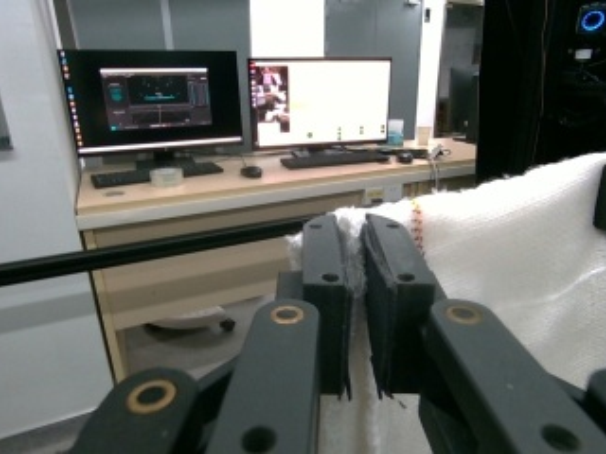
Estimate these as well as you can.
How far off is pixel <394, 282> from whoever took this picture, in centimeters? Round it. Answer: ~8 centimeters
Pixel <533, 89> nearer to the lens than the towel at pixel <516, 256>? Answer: no
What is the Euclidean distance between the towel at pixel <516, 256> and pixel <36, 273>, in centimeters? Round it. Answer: ~94 centimeters
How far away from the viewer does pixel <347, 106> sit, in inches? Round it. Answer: ~67 inches
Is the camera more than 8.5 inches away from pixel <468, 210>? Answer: no
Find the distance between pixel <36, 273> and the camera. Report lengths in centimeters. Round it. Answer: ~84 centimeters
